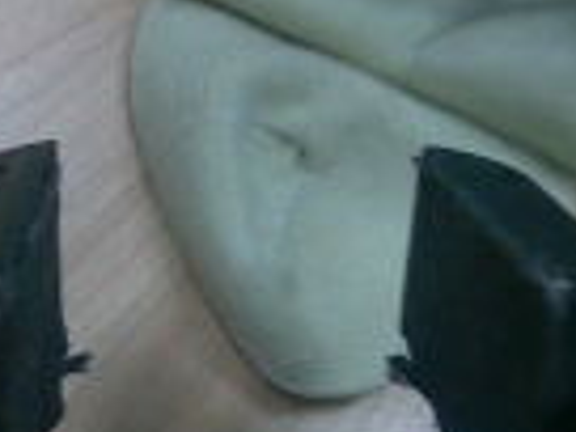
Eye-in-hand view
> Can you tell how far the sock seen at <357, 137> is from the camera?
14.9cm
> The spot at pixel <362, 400> from the sock seen at <357, 137>, distance?
4.2cm
> Estimate how far from the lens the spot at pixel <463, 328> is.
8.9cm
